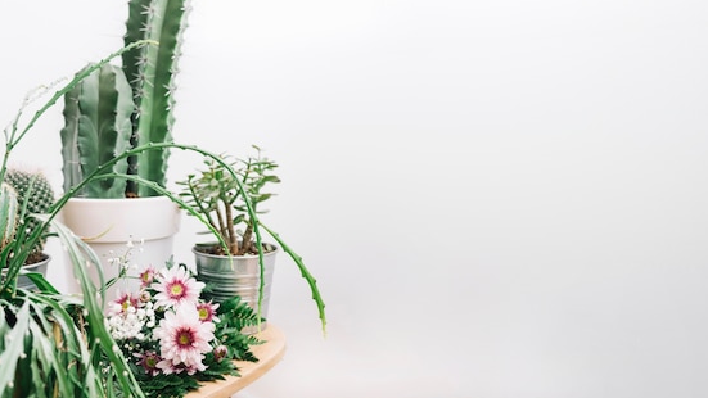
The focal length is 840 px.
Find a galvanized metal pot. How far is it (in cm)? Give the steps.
Pixel: (237, 275)
Edges: (194, 259), (271, 289)
Size in pixels = √((271 - 194)² + (289 - 259)²) = 83 px
Physical size ≈ 9.0 cm
Depth = focal length · physical size / size in pixels = 840 · 9.0 / 83 = 91.1 cm
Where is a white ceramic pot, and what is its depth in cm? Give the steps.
Pixel: (122, 231)
Edges: (66, 225), (174, 236)
Size in pixels = √((174 - 66)² + (236 - 225)²) = 109 px
Physical size ≈ 12.1 cm
Depth = focal length · physical size / size in pixels = 840 · 12.1 / 109 = 93.2 cm
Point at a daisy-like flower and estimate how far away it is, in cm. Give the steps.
Pixel: (184, 339)
Edges: (185, 303), (186, 371)
Size in pixels = √((186 - 185)² + (371 - 303)²) = 68 px
Physical size ≈ 6.4 cm
Depth = focal length · physical size / size in pixels = 840 · 6.4 / 68 = 79.1 cm
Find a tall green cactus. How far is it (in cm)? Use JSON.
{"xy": [161, 28], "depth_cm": 102.9}
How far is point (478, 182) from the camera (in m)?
0.987
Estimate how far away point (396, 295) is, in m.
1.046
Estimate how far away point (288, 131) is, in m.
1.144
